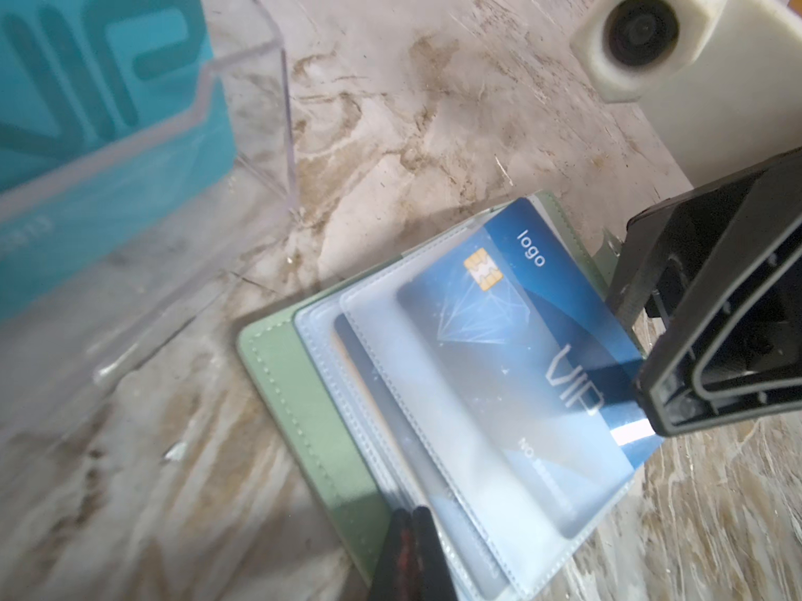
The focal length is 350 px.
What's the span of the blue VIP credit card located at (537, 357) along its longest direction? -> approximately 8.1 cm
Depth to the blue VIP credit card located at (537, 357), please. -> approximately 10.4 cm
